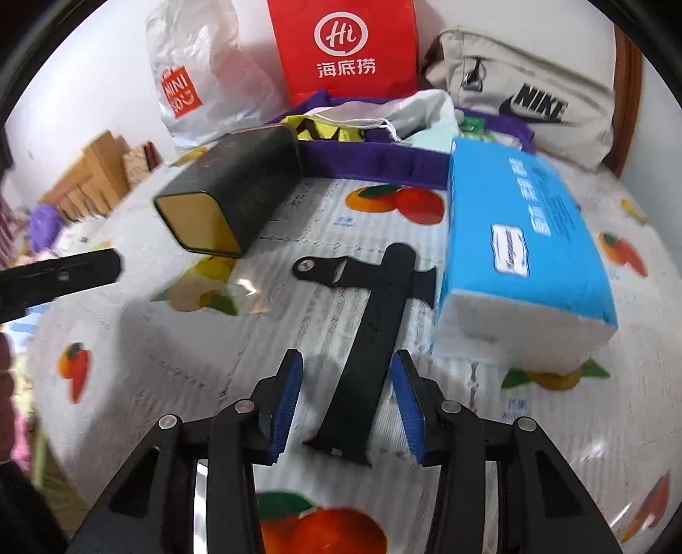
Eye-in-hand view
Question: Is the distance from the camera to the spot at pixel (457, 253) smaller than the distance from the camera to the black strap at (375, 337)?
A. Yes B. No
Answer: A.

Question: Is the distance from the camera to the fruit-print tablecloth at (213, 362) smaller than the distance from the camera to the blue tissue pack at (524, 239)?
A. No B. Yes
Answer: A.

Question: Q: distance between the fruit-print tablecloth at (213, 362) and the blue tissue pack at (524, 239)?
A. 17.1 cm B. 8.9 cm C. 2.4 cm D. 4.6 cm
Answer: A.

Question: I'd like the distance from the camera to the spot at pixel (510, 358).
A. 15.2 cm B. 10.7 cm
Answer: B.

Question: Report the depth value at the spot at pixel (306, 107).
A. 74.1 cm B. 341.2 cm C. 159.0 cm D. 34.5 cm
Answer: D.

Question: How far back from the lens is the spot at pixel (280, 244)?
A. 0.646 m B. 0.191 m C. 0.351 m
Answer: B.

